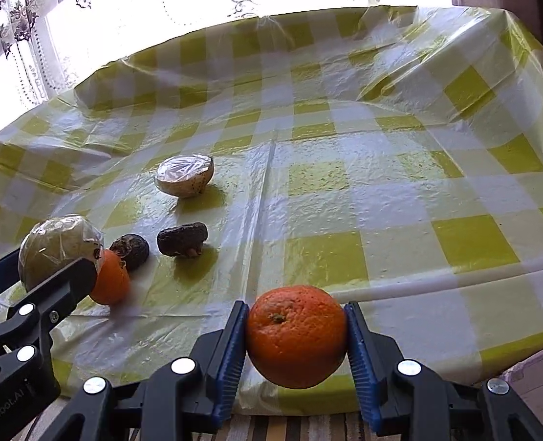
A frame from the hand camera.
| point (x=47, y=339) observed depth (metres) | 0.09 |
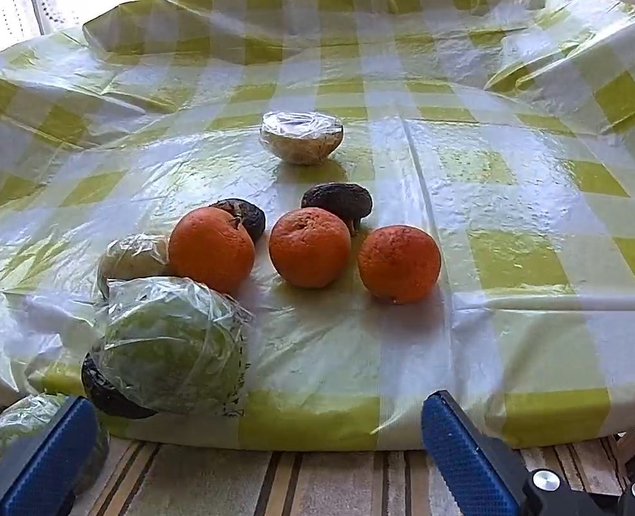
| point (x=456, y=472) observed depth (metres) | 0.08 |
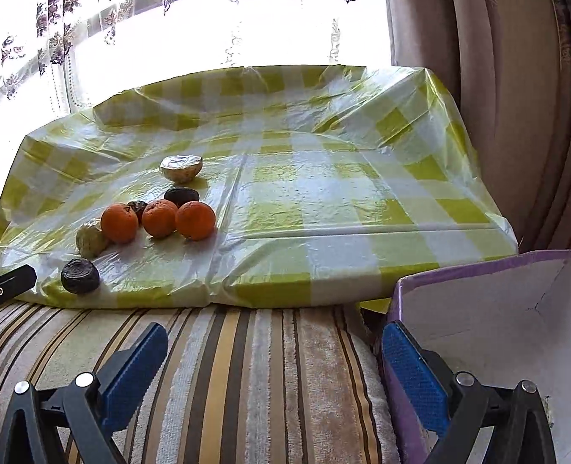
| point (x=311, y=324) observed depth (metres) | 0.19 |
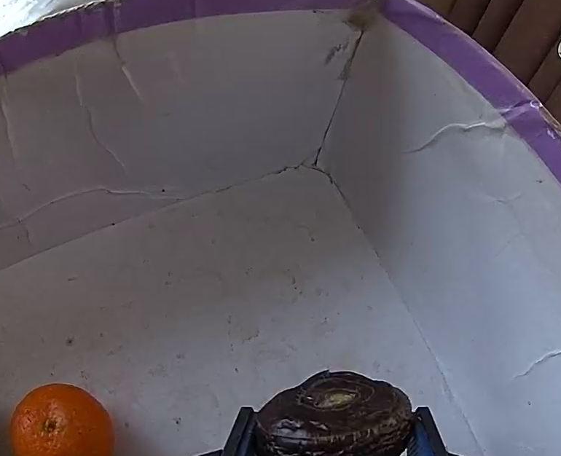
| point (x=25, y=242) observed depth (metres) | 0.19 |
